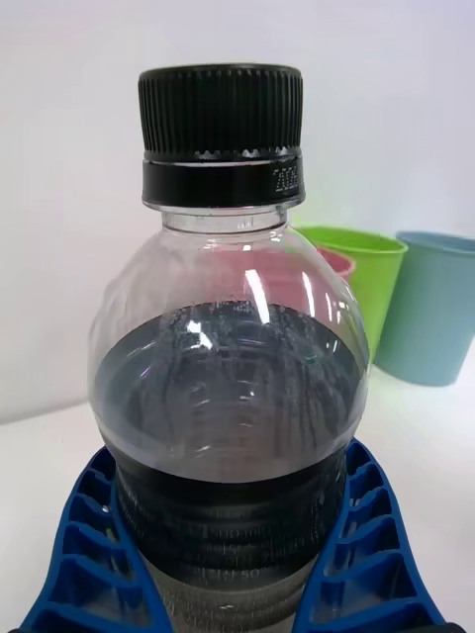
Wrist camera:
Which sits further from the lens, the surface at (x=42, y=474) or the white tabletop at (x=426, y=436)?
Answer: the white tabletop at (x=426, y=436)
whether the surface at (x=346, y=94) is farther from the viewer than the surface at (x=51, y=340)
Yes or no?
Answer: yes
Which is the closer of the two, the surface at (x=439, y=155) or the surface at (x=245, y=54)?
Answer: the surface at (x=245, y=54)
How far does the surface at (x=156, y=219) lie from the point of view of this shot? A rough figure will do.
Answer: 47cm
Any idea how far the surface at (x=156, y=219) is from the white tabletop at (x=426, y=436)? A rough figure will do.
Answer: 45cm
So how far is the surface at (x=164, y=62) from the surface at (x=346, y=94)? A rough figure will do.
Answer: 28cm
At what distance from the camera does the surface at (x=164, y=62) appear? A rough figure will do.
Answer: 41cm
